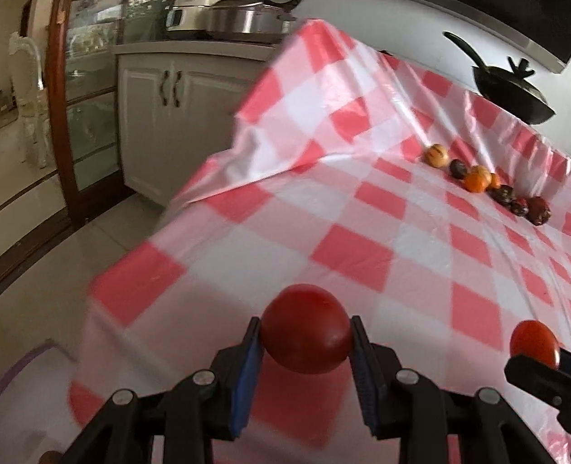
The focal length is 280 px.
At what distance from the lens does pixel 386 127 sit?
371 millimetres

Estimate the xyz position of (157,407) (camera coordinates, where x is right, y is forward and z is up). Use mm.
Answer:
(-41, 67, -53)

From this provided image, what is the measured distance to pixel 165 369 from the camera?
11.4 centimetres

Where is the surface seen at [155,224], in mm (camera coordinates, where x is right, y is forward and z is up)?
(-611, 1215, 47)

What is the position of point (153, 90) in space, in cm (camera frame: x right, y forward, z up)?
(-48.4, 84.1, 52.0)

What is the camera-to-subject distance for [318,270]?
18.5cm

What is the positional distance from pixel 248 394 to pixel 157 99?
1.043 m

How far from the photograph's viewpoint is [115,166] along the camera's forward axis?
1273mm

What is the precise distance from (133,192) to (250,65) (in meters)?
1.065

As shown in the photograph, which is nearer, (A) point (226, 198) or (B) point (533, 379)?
(B) point (533, 379)

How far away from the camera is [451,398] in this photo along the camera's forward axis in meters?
0.064

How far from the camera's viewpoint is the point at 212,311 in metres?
0.145

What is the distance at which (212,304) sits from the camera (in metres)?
0.148

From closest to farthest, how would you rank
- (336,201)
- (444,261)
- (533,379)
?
1. (533,379)
2. (444,261)
3. (336,201)

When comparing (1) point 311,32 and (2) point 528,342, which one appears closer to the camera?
(2) point 528,342

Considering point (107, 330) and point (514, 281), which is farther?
point (514, 281)

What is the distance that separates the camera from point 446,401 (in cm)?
6.3

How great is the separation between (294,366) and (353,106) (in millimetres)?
321

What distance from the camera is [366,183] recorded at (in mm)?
310

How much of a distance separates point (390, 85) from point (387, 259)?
0.362 meters

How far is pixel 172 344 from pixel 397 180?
323 mm

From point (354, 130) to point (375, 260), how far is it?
0.704 ft

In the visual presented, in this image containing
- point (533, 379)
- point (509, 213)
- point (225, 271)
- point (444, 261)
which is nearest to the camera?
point (533, 379)
